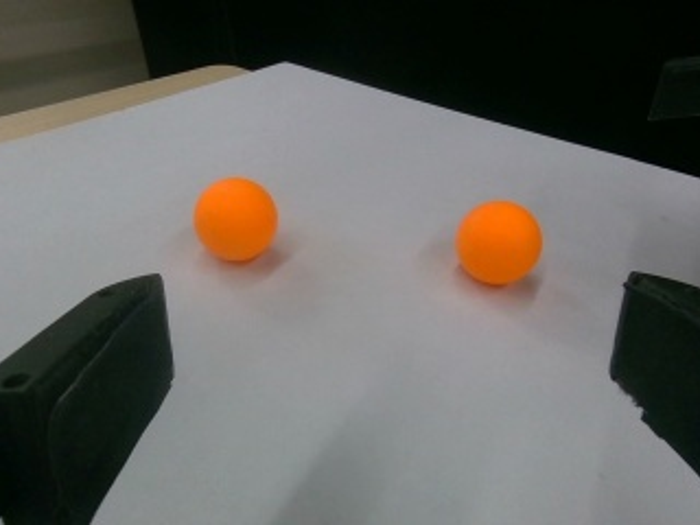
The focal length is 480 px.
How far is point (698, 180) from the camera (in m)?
0.347
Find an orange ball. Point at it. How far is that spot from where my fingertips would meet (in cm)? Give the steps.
Where the fingertips would meet: at (382, 294), depth ≈ 11.4 cm
Orange ball: at (237, 208), depth ≈ 21.6 cm
Forward = object depth − fingertip depth = 21.6 − 11.4 = 10.2 cm
Right of the fingertips ≈ -5.7 cm
Down from the fingertips ≈ -3.2 cm
Straight-line distance = √(forward² + right² + down²) = √(10.2² + (-5.7)² + (-3.2)²) = 12.1 cm
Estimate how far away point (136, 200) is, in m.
0.278
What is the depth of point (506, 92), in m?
0.797
